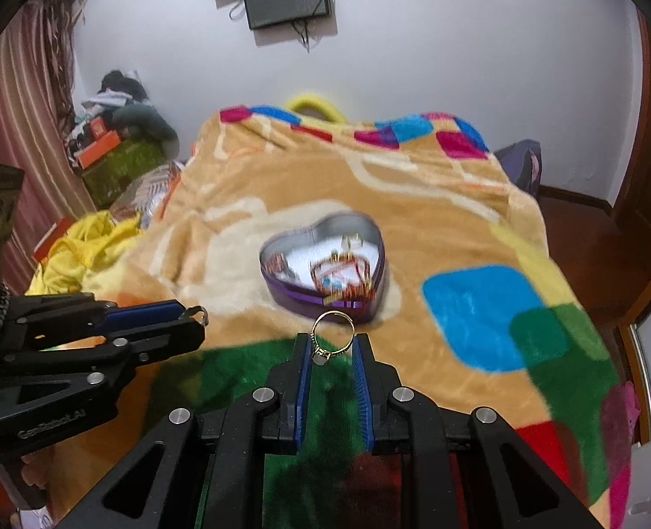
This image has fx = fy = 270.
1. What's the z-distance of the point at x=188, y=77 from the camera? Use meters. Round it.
1.17m
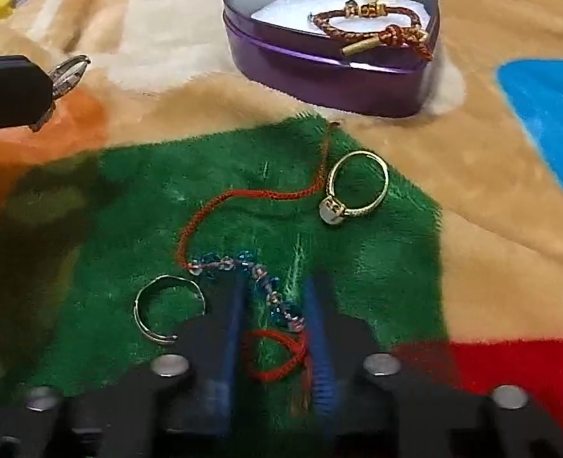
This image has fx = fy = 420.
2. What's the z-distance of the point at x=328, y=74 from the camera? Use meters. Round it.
0.15m
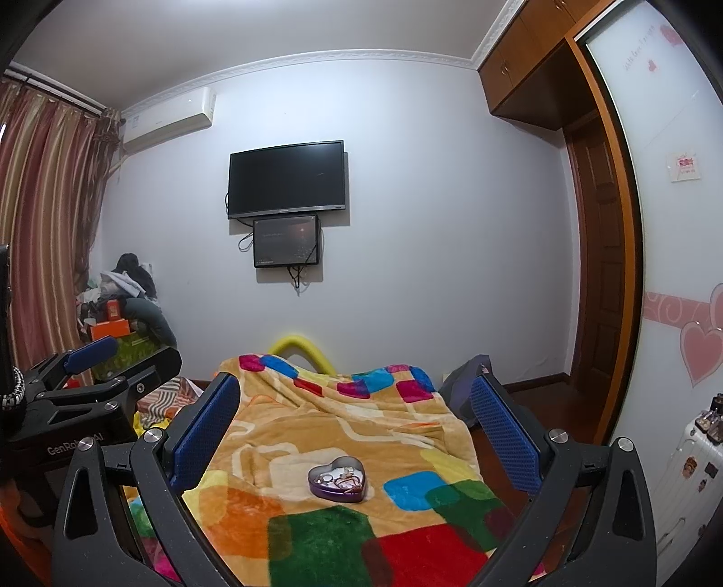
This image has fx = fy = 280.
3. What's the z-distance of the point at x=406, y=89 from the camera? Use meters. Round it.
1.50m
